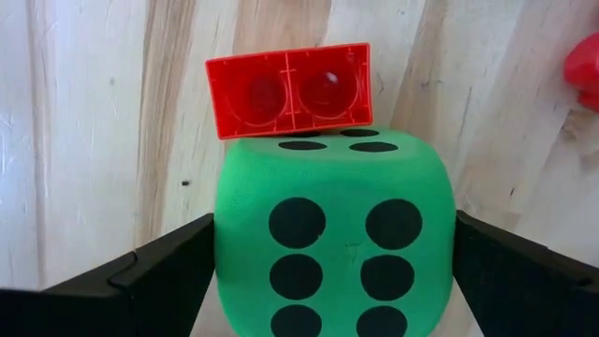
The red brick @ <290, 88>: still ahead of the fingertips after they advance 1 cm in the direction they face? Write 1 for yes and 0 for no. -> 1
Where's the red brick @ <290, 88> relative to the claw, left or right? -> Left.
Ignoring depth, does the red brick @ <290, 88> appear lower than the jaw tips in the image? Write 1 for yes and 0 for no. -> 0.
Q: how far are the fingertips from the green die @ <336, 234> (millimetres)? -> About 23 mm.
